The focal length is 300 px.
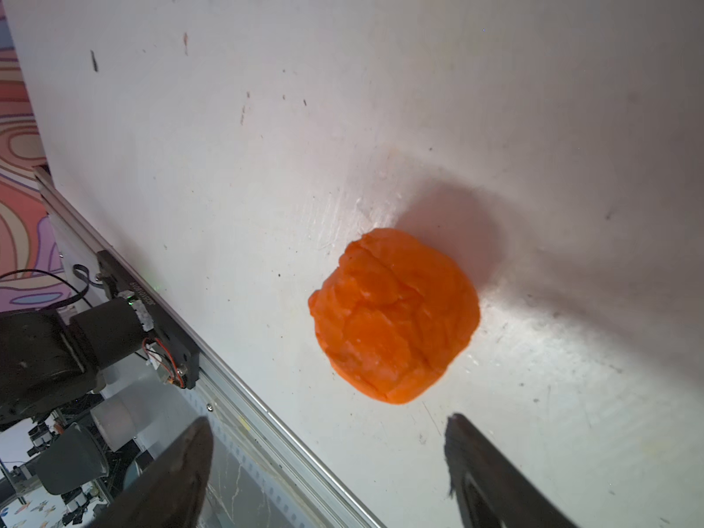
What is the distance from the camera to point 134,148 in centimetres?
24.0

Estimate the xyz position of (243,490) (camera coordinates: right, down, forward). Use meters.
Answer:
(-0.138, 0.265, 0.363)

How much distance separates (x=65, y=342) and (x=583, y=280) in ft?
1.32

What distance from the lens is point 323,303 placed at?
0.11 metres

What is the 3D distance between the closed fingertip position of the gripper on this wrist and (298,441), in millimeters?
187

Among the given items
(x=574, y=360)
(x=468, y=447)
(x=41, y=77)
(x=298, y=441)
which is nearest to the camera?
(x=468, y=447)

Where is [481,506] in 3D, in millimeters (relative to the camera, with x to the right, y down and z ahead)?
(34, 60, 81)

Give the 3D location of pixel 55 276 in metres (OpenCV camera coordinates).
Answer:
(-0.554, 0.022, 0.513)

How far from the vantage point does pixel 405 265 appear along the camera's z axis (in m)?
0.10

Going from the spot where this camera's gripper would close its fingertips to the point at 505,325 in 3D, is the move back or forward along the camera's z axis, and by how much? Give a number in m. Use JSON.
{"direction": "forward", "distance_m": 0.031}

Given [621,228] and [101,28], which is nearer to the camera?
[621,228]

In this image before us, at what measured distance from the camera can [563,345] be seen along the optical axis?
0.12 metres

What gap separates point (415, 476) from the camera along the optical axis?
0.614 ft

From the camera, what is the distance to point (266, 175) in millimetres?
169

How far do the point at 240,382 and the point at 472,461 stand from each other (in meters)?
0.25

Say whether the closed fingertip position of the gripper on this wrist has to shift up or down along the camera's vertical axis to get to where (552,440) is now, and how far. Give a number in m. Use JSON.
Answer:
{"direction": "down", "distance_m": 0.020}

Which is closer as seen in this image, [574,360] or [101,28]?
[574,360]

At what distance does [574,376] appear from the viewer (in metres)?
0.12

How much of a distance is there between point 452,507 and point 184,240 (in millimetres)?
263

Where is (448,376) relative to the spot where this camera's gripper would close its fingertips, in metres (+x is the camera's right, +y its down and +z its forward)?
(0.053, 0.001, 0.054)

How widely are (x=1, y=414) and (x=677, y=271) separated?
0.42 metres

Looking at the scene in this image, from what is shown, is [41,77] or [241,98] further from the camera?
[41,77]

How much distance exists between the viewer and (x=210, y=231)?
0.22 metres

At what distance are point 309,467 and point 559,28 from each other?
0.982 ft

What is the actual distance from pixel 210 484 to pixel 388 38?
552mm

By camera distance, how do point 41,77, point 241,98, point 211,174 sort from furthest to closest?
point 41,77, point 211,174, point 241,98

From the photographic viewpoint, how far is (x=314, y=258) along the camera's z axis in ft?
0.56
